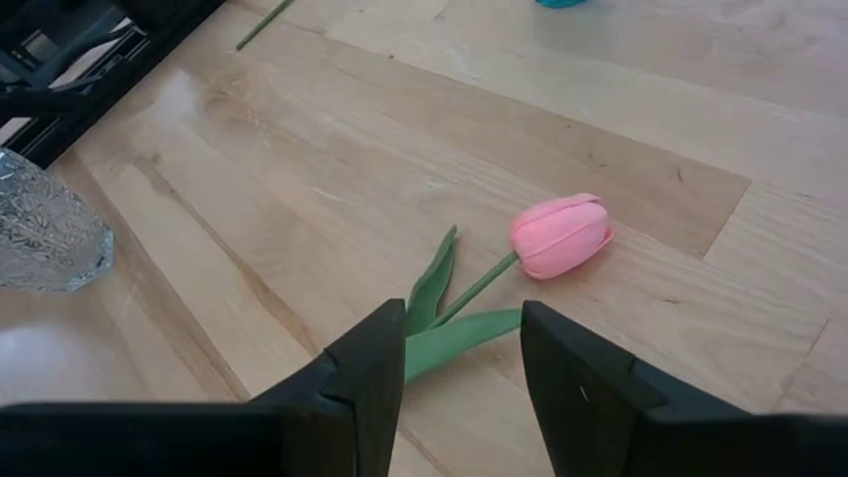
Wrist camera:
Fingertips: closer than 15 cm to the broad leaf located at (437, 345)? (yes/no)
Yes.
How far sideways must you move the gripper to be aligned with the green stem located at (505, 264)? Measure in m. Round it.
0.03 m to the right.
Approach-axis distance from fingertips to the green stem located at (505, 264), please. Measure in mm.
89 mm.
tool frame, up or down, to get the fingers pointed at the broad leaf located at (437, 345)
Down.
